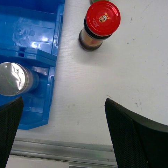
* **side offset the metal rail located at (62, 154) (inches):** left by 0.5
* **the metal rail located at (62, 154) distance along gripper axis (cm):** 1.5
